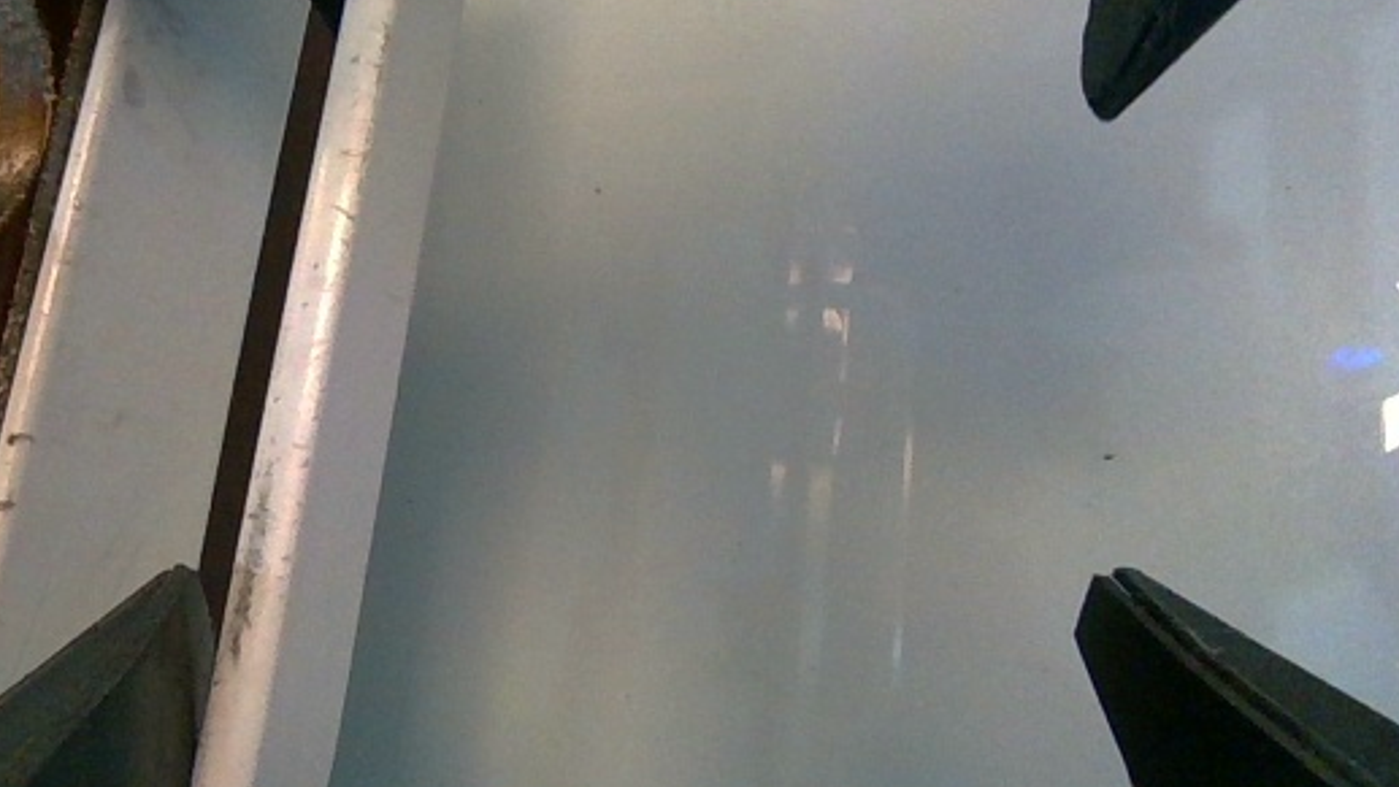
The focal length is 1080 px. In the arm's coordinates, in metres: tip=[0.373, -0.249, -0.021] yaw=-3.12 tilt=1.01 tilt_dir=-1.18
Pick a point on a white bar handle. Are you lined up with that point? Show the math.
White bar handle: at (345, 282)
Spot straight below the gripper: (941, 752)
Gap right in the picture ~ -0.014 m
Gap up in the picture ~ 0.027 m
Picture right, in the arm's axes = (cos(yaw), sin(yaw)) = (cos(-3.12), sin(-3.12)) = (-1.000, -0.022)
Picture up, in the arm's axes = (-sin(yaw), cos(yaw)) = (0.022, -1.000)
Move = gap right * picture right + gap up * picture up = -0.014 * (-1.000, -0.022) + 0.027 * (0.022, -1.000) = (0.015, -0.027) m
Target = tip + move = (0.373, -0.249) + (0.015, -0.027) = (0.388, -0.276) m
Distance to move = sqrt(0.015**2 + (-0.027)**2) = 0.031 m
Lined up (within 0.02 m)? 0.031 >= 0.02, so no
